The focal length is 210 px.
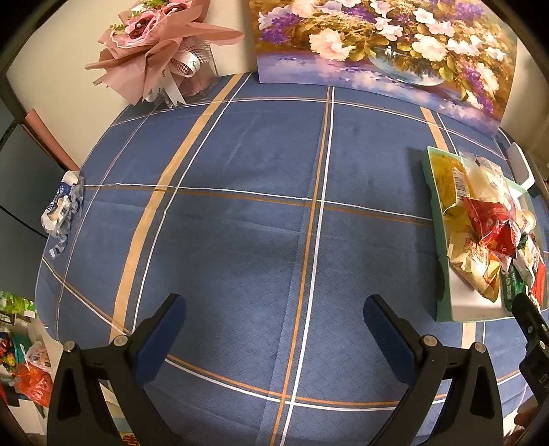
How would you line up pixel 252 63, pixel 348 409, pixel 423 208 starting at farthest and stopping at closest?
1. pixel 252 63
2. pixel 423 208
3. pixel 348 409

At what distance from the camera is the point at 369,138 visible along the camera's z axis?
267 millimetres

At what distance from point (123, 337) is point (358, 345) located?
18.7 centimetres

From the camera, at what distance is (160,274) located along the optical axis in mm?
223

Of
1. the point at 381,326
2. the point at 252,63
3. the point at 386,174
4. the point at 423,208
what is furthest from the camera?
the point at 252,63

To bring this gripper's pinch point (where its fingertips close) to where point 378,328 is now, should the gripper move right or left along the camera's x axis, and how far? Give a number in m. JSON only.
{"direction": "right", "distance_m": 0.051}

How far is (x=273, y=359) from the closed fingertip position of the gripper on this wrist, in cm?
9.2

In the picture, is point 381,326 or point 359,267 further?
point 359,267

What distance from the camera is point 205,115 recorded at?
0.342 meters

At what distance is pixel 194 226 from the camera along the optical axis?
0.796ft

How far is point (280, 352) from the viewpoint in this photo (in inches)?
6.91

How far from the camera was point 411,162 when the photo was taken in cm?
24.1

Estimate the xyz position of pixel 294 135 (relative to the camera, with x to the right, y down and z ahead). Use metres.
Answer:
(0.031, -0.148, 0.285)

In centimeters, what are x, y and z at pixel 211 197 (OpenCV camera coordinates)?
(-7.9, -4.8, 25.6)

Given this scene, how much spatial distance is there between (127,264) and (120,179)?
0.609 ft

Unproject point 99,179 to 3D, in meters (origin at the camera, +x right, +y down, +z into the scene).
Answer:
(-0.376, -0.121, 0.328)

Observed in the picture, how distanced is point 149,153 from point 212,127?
13.2cm

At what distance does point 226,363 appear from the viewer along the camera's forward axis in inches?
6.92

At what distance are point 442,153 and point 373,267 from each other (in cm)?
20.0

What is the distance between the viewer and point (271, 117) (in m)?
0.309

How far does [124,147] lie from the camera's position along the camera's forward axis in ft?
1.175

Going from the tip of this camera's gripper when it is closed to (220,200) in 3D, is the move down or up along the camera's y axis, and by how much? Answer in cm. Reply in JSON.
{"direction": "up", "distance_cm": 7.9}

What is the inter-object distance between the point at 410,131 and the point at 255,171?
10.64 inches

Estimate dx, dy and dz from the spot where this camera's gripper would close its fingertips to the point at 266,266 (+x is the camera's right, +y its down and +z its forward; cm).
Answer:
(-0.7, -0.4, 8.1)

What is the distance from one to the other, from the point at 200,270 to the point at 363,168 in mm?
234

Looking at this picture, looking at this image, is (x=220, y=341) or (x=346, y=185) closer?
(x=220, y=341)
